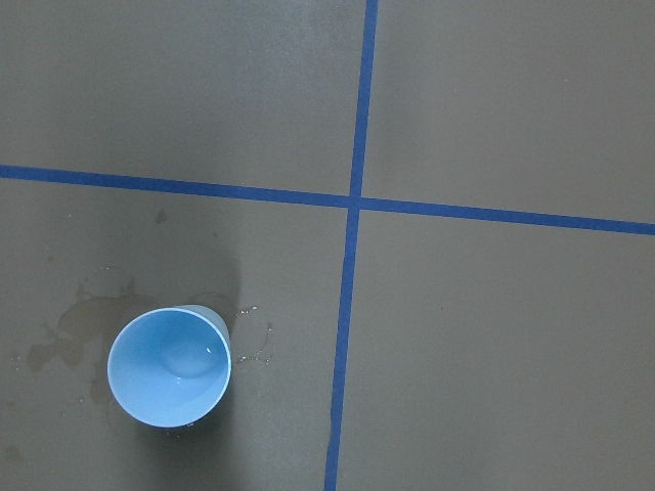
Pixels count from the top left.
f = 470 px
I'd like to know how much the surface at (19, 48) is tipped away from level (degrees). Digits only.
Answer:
0
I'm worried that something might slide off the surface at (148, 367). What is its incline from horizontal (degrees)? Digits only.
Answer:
85
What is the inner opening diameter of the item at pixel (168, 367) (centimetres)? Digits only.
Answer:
7.4
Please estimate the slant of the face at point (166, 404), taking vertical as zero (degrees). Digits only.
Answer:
4
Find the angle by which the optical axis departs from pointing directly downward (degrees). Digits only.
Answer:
6
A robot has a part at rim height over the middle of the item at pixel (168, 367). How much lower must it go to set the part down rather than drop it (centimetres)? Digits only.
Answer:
7.7
